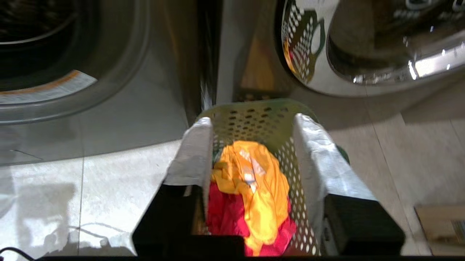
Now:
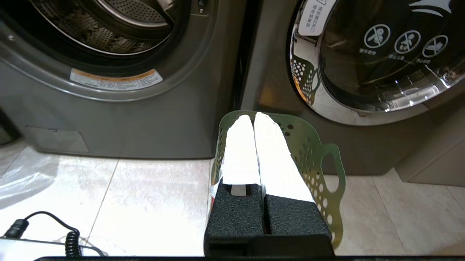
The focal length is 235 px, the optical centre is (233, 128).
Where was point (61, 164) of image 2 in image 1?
[15, 177]
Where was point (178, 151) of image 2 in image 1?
[150, 139]
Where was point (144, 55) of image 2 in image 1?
[53, 45]
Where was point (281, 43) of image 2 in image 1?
[266, 18]
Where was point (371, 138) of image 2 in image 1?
[381, 99]
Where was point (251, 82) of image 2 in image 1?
[226, 66]
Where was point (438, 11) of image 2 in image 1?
out of view
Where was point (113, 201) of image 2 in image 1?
[91, 209]
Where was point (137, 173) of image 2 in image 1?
[109, 170]
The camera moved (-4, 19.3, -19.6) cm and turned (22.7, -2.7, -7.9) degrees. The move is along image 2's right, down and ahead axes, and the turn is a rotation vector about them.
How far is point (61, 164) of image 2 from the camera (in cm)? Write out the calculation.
In image 1: (15, 177)
Lens distortion: small
With the camera's turn undone = (15, 177) rotated by (-22.7, 2.7, 7.9) degrees = (-7, 248)
Disparity in y = 248 - 164 = 84 px
Pixels from centre = 248 - 128 = 120 px
Depth = (focal length × move down - pixels from centre × move ahead) / disparity = (235 × 19.3 - 120 × (-19.6)) / 84 = (4535.5 - (-2352)) / 84 = 6887.5 / 84 = 82.0 cm
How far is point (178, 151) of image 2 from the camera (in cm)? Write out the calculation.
In image 1: (150, 139)
Lens distortion: small
With the camera's turn undone = (150, 139) rotated by (-22.7, 2.7, 7.9) degrees = (148, 226)
Disparity in y = 226 - 151 = 75 px
Pixels from centre = 226 - 128 = 98 px
Depth = (focal length × move down - pixels from centre × move ahead) / disparity = (235 × 19.3 - 98 × (-19.6)) / 75 = (4535.5 - (-1920.8)) / 75 = 6456.3 / 75 = 86.1 cm
